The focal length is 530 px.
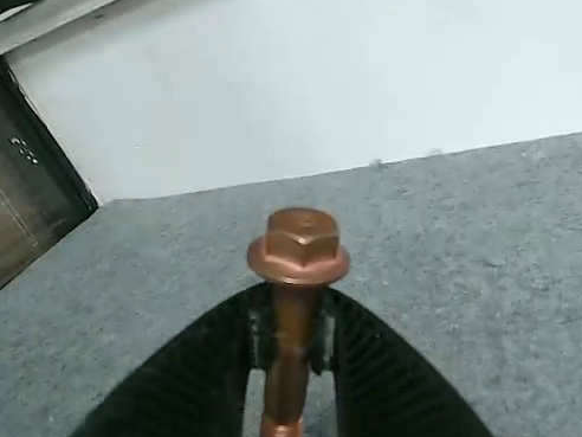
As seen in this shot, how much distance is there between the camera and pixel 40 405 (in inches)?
16.87

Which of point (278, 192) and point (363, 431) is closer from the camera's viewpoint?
point (363, 431)

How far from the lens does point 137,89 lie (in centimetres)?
62.1

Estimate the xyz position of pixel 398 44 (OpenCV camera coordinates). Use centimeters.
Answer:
(9.2, -15.0, 45.1)

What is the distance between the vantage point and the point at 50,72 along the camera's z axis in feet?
2.21

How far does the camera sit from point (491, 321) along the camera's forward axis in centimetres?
29.9

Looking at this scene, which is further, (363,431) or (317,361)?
(317,361)

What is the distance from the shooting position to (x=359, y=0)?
0.45m

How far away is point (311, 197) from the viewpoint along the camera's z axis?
532 millimetres

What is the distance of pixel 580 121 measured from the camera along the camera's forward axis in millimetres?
420

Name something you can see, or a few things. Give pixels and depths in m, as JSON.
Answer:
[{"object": "copper bolt", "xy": [296, 252], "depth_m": 0.099}, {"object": "white wall", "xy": [407, 53], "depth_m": 0.452}]

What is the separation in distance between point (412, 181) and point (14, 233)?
0.53 meters

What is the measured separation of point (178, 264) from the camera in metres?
0.54

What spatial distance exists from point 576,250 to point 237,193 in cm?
39.5

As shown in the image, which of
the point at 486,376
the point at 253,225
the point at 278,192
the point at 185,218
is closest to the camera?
the point at 486,376

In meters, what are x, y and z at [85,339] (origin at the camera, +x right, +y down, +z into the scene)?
(-0.179, 0.105, 0.486)

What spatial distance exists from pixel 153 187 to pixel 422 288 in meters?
0.46

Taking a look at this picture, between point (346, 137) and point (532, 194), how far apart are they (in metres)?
0.20
